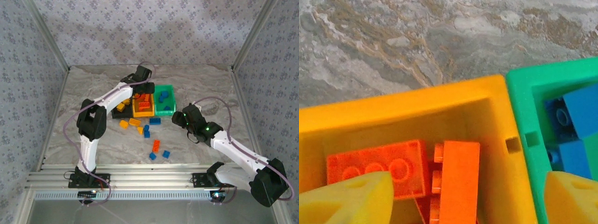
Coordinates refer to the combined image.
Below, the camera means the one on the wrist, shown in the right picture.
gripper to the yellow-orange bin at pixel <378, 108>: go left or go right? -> Left
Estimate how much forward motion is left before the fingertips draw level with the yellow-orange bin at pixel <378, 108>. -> 3.5cm
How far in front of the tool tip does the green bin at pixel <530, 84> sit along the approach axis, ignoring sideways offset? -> 5.3cm
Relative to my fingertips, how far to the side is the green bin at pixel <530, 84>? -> Right 3.1cm
